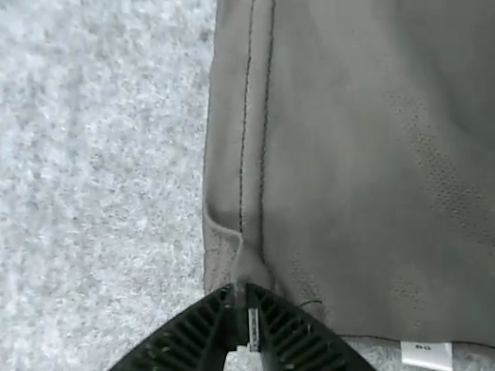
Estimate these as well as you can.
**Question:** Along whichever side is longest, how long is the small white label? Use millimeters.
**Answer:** 17

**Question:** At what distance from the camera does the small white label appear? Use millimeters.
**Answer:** 145

